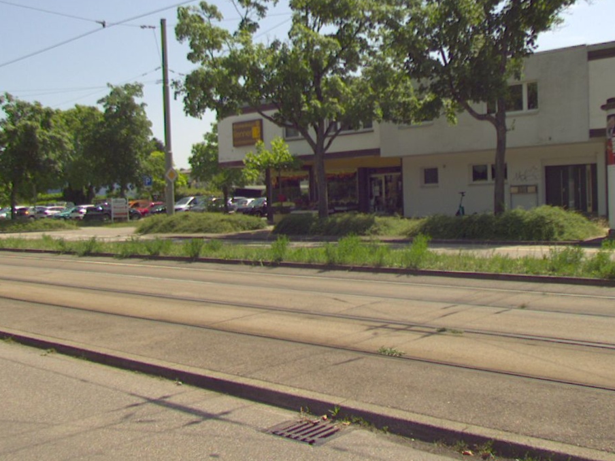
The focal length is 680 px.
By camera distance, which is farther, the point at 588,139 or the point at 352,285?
the point at 588,139

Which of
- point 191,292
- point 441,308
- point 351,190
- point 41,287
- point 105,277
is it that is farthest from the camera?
point 351,190

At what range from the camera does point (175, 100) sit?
92.3 feet

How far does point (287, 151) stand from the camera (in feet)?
123

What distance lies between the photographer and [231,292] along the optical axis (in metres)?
11.3

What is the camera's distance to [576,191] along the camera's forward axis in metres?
29.9

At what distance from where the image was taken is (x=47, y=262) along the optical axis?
756 inches

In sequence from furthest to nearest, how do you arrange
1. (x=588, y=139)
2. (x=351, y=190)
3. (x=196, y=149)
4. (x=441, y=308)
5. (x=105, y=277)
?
(x=196, y=149) > (x=351, y=190) > (x=588, y=139) > (x=105, y=277) > (x=441, y=308)

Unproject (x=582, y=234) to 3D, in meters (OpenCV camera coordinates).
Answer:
(8.22, 0.10, 20.34)

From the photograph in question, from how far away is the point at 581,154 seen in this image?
29131 millimetres

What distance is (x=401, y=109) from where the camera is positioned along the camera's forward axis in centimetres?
2971

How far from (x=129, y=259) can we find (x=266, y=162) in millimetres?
17213

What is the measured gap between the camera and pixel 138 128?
4694 cm

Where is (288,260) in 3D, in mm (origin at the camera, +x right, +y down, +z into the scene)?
(-395, 630, 14562)

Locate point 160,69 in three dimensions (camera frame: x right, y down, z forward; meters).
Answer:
(-7.47, -7.92, 34.10)

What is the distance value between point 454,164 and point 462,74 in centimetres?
1208

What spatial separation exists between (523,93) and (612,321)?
22904 mm

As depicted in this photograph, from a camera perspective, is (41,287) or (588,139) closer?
(41,287)

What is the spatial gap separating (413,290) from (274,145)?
2502 cm

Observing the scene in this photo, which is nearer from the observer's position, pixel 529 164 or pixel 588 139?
pixel 588 139

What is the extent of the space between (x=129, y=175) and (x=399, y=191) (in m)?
21.1

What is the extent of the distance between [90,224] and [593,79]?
108ft

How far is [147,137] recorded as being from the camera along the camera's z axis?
48.8 m
